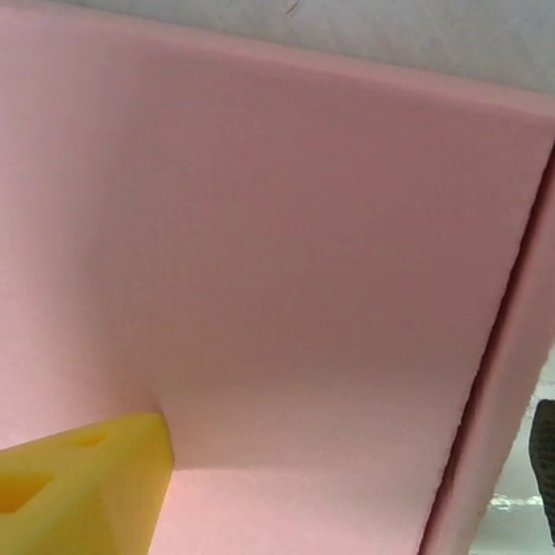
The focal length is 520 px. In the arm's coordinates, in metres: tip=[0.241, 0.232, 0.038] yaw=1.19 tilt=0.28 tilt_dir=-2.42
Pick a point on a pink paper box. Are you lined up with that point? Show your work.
Pink paper box: pixel (313, 256)
Going straight down, the gripper lands at: (352, 434)
Offset right in the picture ≈ -0.002 m
Offset up in the picture ≈ 0.038 m
Picture right, in the arm's axes = (cos(yaw), sin(yaw)) = (cos(1.19), sin(1.19)) = (0.372, 0.928)
Picture up, in the arm's axes = (-sin(yaw), cos(yaw)) = (-0.928, 0.372)
Move = offset right · picture right + offset up · picture up = -0.002 · (0.372, 0.928) + 0.038 · (-0.928, 0.372) = (-0.036, 0.012) m
Goal = tip + move = (0.241, 0.232) + (-0.036, 0.012) = (0.205, 0.244) m
Length of the move = √((-0.036)² + 0.012²) = 0.038 m
Lined up (within 0.02 m)? 0.038 ≥ 0.02, so no
